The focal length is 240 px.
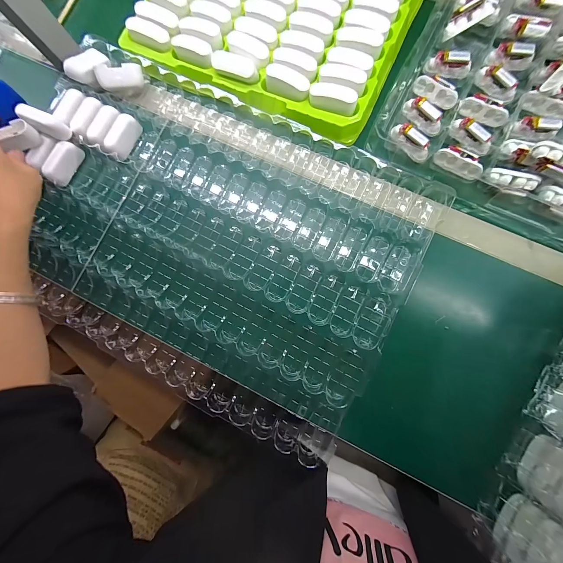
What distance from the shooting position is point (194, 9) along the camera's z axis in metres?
0.359

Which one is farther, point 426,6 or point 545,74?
point 426,6

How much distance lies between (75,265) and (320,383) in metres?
0.377

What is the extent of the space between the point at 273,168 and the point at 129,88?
0.255 m

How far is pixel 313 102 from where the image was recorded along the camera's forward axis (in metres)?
0.340

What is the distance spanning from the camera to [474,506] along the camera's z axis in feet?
0.941

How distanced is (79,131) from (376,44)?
1.443ft

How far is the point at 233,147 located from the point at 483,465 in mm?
537

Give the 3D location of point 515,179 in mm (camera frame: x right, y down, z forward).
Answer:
(312, -137, 323)

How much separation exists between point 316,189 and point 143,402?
2.300 feet

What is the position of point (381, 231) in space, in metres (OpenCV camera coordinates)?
(0.136, -0.068, 0.330)

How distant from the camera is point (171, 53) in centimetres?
36.4

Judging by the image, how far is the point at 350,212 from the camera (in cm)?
33.7

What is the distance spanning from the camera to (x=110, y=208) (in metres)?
0.356

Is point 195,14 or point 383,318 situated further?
point 195,14

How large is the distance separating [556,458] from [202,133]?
23.17 inches

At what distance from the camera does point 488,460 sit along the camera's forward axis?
29.8 centimetres

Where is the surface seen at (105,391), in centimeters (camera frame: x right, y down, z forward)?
(-47.0, 29.4, 64.4)

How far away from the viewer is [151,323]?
33.7 centimetres

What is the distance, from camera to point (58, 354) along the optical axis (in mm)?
712

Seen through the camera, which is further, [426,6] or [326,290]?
[426,6]
